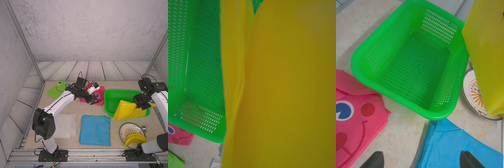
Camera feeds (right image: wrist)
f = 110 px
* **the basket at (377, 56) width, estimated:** 26.2 cm.
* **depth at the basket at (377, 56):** 30.7 cm.
